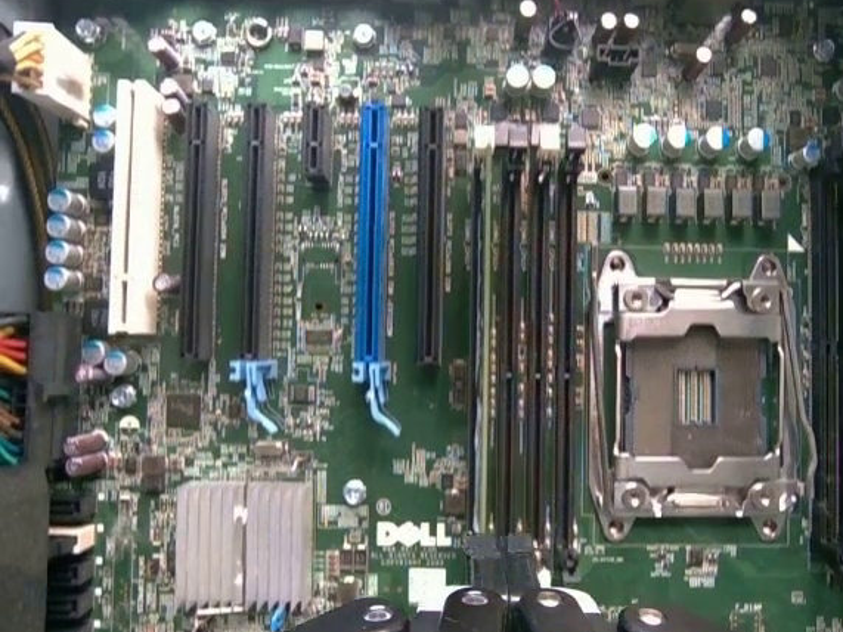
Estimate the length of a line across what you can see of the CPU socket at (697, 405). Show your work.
Actual size ≈ 8.5 cm
Opposite edges: (697, 279), (697, 516)
Size in pixels = 516 − 279 = 237 px
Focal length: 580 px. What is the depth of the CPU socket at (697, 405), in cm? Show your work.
Depth = focal length × actual size ÷ size in pixels = 580 × 8.5 ÷ 237 = 20.8 cm
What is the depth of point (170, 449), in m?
0.208
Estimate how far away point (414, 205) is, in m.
0.213
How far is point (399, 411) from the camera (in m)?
0.211
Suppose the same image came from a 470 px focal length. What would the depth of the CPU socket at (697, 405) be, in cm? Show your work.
Depth = focal length × actual size ÷ size in pixels = 470 × 8.5 ÷ 237 = 16.9 cm
